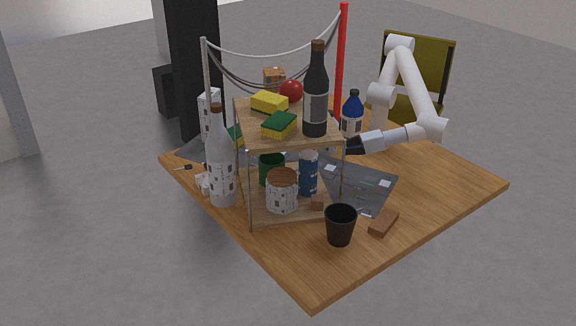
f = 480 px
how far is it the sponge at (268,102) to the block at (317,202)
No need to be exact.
0.3 metres
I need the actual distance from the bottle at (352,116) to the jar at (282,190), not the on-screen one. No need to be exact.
0.4 metres
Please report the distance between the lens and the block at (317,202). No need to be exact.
1.3 metres
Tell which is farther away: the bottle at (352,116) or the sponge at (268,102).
the bottle
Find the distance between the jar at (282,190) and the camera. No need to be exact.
1.2 metres
